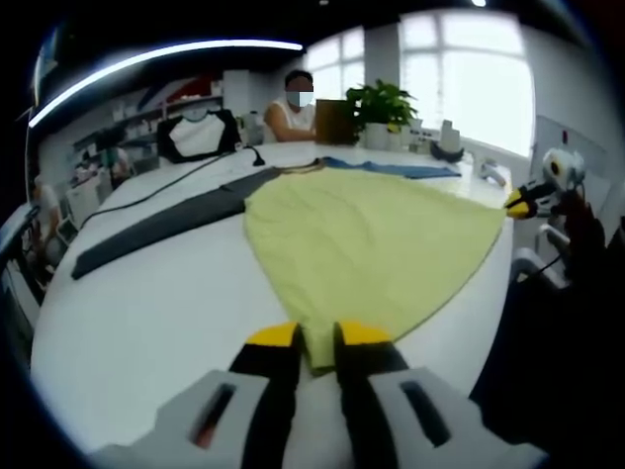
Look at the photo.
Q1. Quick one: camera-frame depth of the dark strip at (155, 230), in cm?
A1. Roughly 23.5 centimetres.

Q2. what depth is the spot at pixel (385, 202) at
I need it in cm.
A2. Depth: 29.5 centimetres.

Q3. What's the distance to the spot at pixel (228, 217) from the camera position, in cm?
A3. 26.8 centimetres, roughly.

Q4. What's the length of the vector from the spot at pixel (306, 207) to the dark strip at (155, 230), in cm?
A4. It's about 22.4 centimetres.

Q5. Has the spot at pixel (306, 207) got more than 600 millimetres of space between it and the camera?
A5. no

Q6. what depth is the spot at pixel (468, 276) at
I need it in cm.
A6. Maybe 14.9 centimetres.

